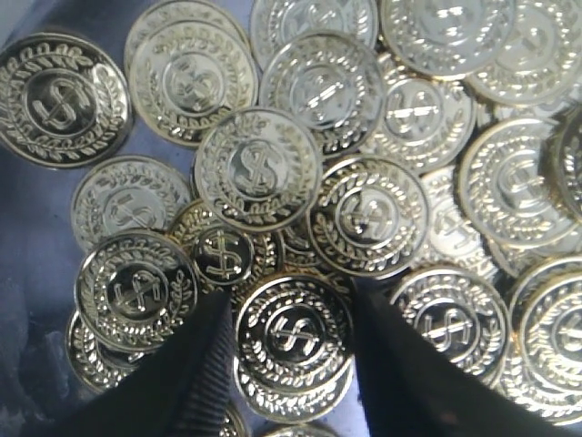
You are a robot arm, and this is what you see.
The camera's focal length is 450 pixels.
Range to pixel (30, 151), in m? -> 0.12 metres
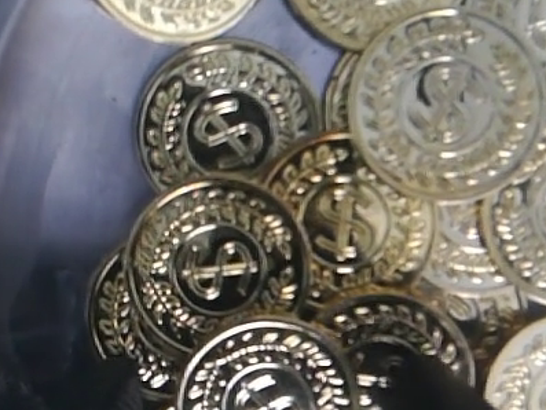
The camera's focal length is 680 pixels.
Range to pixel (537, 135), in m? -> 0.12 metres
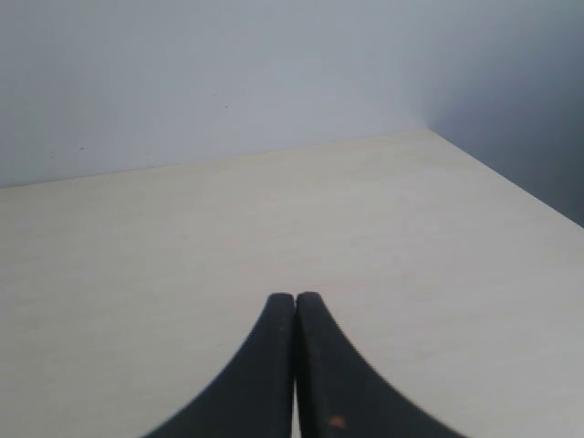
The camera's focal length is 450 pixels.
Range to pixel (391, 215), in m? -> 0.52 metres
